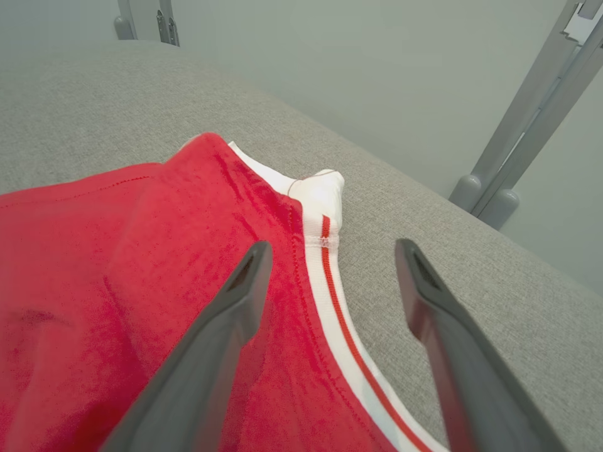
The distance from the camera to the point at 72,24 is 809 mm.
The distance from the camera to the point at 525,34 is 385 mm.
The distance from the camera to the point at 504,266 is 223 mm.
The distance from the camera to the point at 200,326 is 75 mm.
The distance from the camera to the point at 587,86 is 366 mm.
